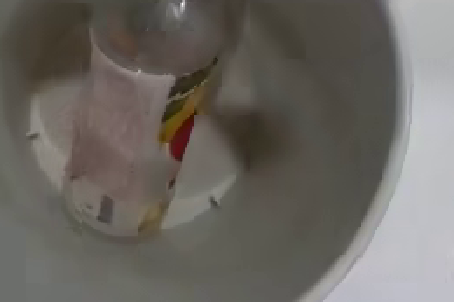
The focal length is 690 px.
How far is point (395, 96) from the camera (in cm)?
25.9
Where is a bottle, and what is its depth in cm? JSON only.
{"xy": [152, 61], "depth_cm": 33.2}
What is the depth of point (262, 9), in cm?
36.9
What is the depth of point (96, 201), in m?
0.384
